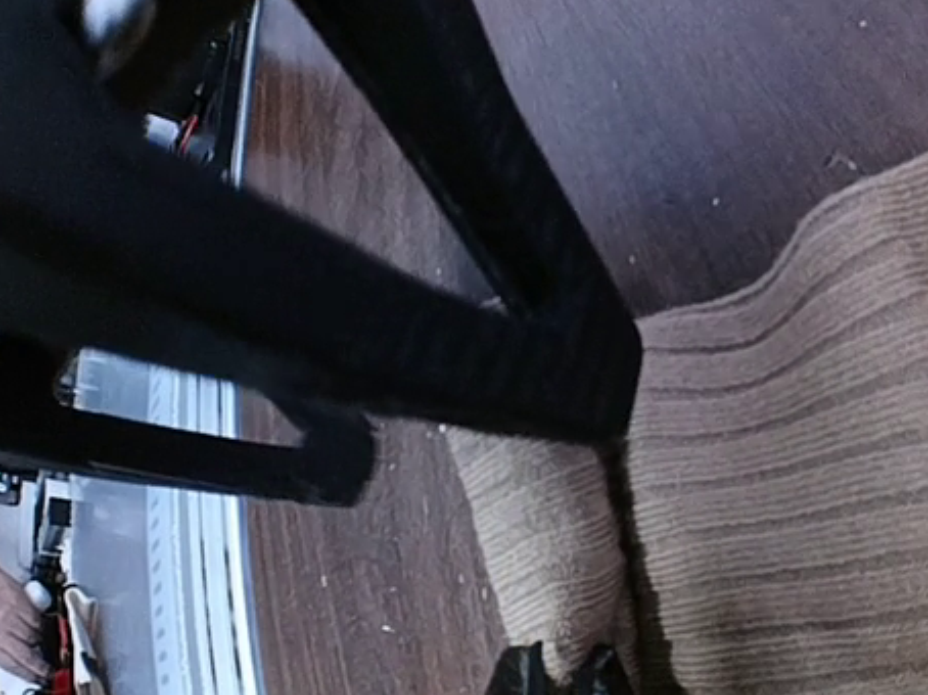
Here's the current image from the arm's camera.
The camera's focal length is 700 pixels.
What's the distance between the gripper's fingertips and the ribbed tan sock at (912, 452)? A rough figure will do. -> Right now, the ribbed tan sock at (912, 452) is 6 cm from the gripper tips.
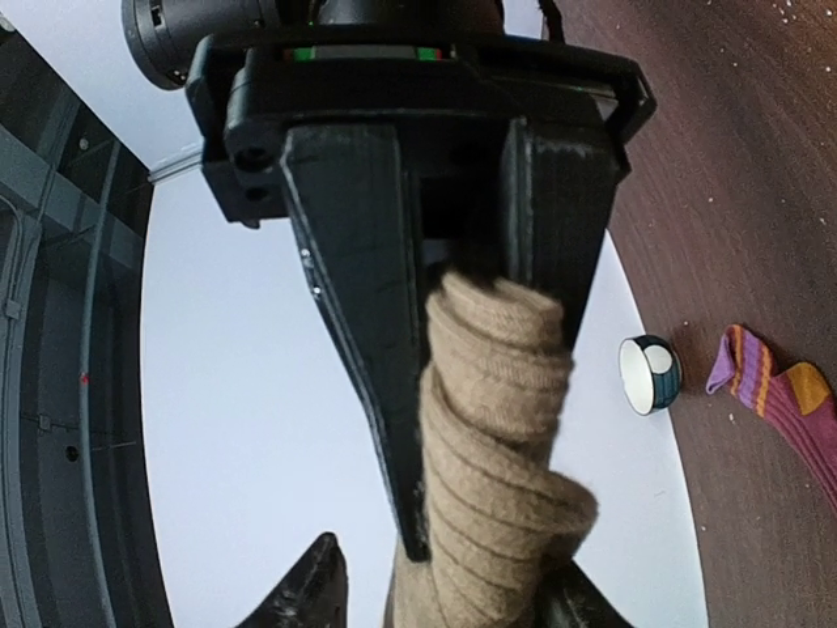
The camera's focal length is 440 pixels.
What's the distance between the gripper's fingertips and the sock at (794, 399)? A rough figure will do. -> Right now, the sock at (794, 399) is 39 cm from the gripper tips.
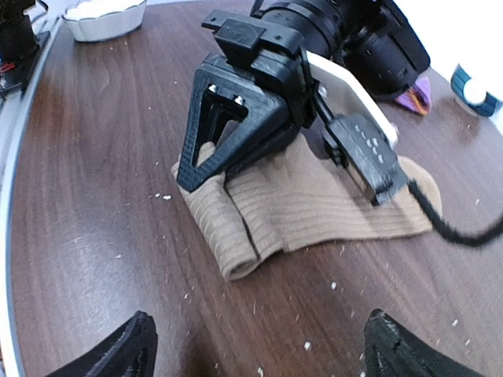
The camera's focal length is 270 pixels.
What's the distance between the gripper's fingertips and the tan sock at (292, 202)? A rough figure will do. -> Right now, the tan sock at (292, 202) is 11 cm from the gripper tips.
